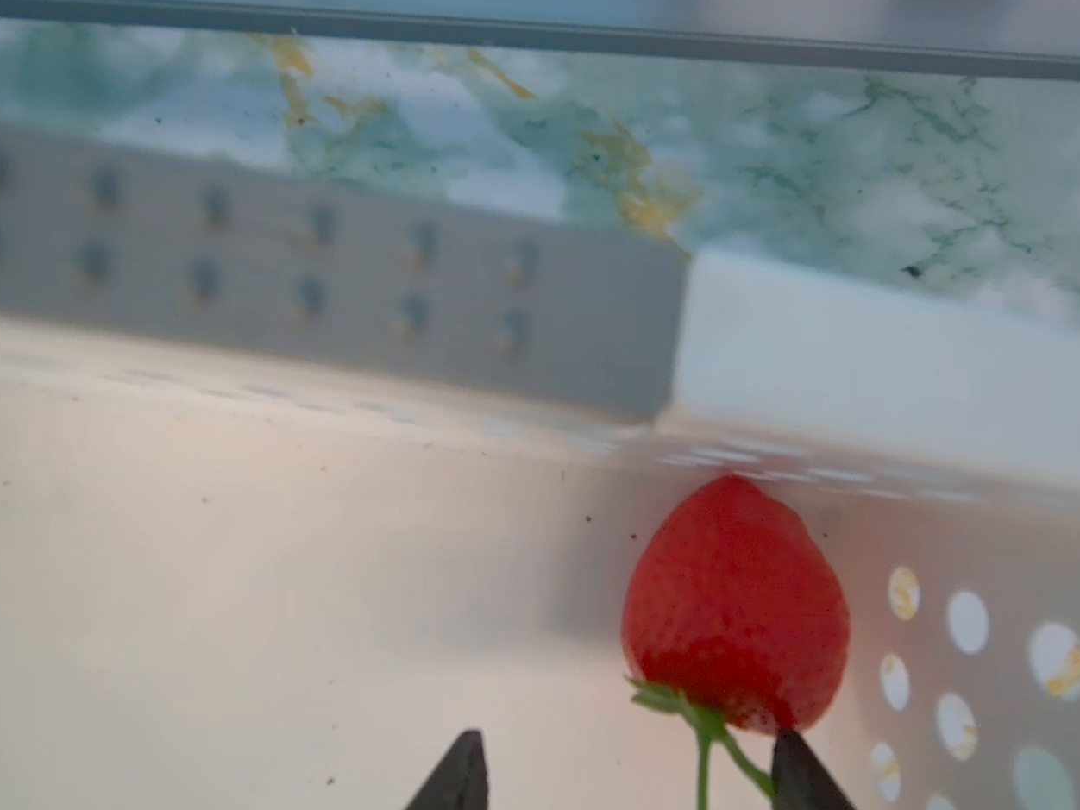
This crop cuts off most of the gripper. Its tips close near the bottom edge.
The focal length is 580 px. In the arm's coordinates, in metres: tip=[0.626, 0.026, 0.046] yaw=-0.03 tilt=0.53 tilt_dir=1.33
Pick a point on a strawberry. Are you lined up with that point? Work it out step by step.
Strawberry: at (732, 593)
Going straight down, the gripper lands at: (599, 702)
Error right in the image ≈ 0.018 m
Error up in the image ≈ 0.027 m
Image right, in the arm's axes = (cos(yaw), sin(yaw)) = (cos(-0.03), sin(-0.03)) = (1.000, -0.030)
Image up, in the arm's axes = (-sin(yaw), cos(yaw)) = (0.030, 1.000)
Move = error right × image right + error up × image up = 0.018 × (1.000, -0.030) + 0.027 × (0.030, 1.000) = (0.019, 0.026) m
Target = tip + move = (0.626, 0.026) + (0.019, 0.026) = (0.645, 0.052) m
Distance to move = √(0.019² + 0.026²) = 0.032 m
Lined up (within 0.02 m)? 0.032 ≥ 0.02, so no
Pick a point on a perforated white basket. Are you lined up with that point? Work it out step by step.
Perforated white basket: at (158, 576)
Going straight down, the gripper lands at: (599, 702)
Error right in the image ≈ -0.086 m
Error up in the image ≈ 0.024 m
Image right, in the arm's axes = (cos(yaw), sin(yaw)) = (cos(-0.03), sin(-0.03)) = (1.000, -0.030)
Image up, in the arm's axes = (-sin(yaw), cos(yaw)) = (0.030, 1.000)
Move = error right × image right + error up × image up = -0.086 × (1.000, -0.030) + 0.024 × (0.030, 1.000) = (-0.085, 0.027) m
Target = tip + move = (0.626, 0.026) + (-0.085, 0.027) = (0.541, 0.053) m
Distance to move = √((-0.085)² + 0.027²) = 0.089 m
Lined up (within 0.02 m)? 0.089 ≥ 0.02, so no
